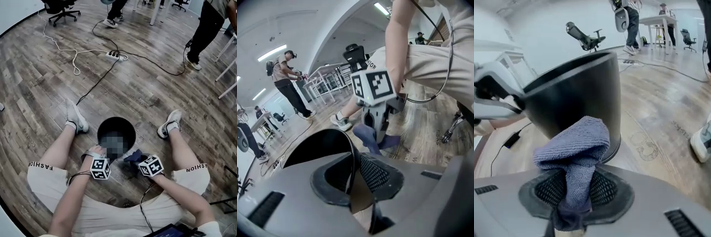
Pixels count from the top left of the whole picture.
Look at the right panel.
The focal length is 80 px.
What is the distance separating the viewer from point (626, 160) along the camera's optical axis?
235mm

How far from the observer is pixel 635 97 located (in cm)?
43.4

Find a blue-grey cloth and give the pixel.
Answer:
[575,150]

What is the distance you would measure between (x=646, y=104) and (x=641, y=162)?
0.883ft

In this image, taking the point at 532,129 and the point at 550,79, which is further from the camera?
the point at 532,129

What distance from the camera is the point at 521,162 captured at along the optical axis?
0.283 m

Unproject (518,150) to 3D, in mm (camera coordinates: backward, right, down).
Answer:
(-342, -416, 182)

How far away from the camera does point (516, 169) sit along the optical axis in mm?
256

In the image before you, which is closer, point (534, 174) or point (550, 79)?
point (534, 174)

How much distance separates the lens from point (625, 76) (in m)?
0.646

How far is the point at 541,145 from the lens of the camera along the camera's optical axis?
1.117ft

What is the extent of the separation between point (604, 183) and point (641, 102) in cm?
42.3

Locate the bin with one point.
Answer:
(579, 95)

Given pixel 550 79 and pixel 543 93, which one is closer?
pixel 543 93

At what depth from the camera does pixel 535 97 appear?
2.82 inches

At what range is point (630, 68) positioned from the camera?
0.769m

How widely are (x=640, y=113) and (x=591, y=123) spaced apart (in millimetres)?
341

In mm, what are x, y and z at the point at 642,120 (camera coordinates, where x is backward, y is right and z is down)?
(-323, 203, 6)

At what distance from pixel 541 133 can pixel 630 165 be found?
0.440 metres
